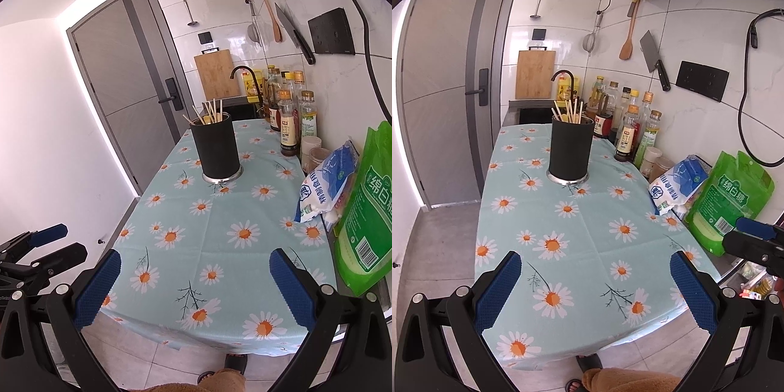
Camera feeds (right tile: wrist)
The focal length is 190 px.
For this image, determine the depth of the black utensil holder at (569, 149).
approximately 0.435 m
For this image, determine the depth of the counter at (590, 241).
approximately 0.352 m
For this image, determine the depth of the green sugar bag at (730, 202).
approximately 0.316 m
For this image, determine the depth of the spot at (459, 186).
approximately 1.399 m
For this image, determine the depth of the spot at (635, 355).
approximately 0.780 m
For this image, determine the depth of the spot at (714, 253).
approximately 0.355 m
